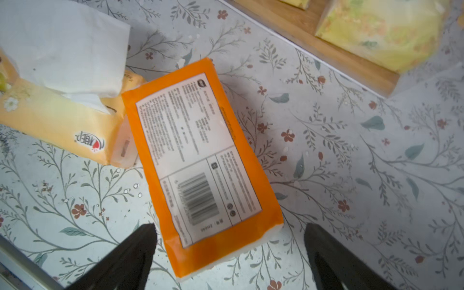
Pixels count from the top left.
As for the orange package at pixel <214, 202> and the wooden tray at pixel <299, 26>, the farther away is the wooden tray.
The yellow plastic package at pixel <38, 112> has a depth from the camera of 6.1 inches.
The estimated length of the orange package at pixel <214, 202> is 6.1 inches.
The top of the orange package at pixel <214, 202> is 3.0 inches above the table.
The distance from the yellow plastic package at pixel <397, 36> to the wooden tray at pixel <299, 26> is 4.4 inches.
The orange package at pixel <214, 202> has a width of 3.5 inches.
